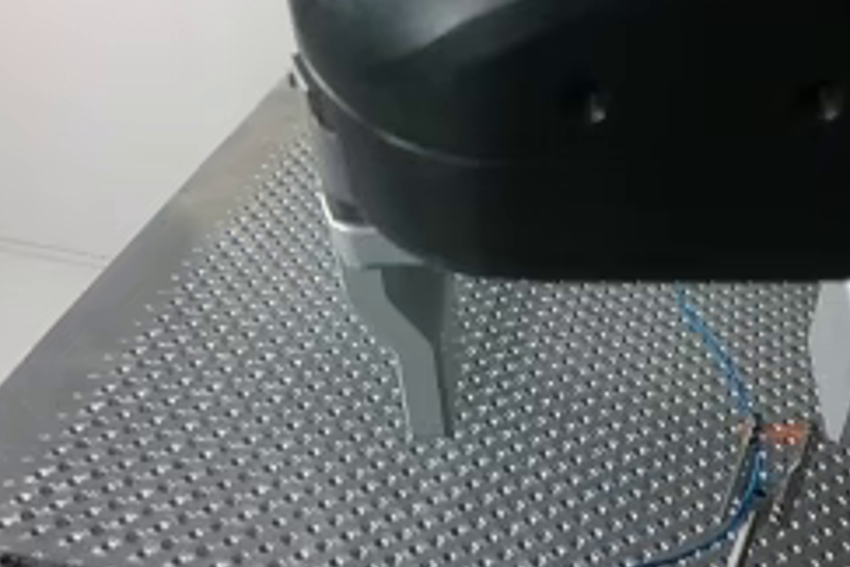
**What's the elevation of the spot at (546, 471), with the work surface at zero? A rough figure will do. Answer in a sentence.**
Its height is 0 mm.

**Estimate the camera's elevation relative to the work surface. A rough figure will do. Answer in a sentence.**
The camera is at 463 mm.

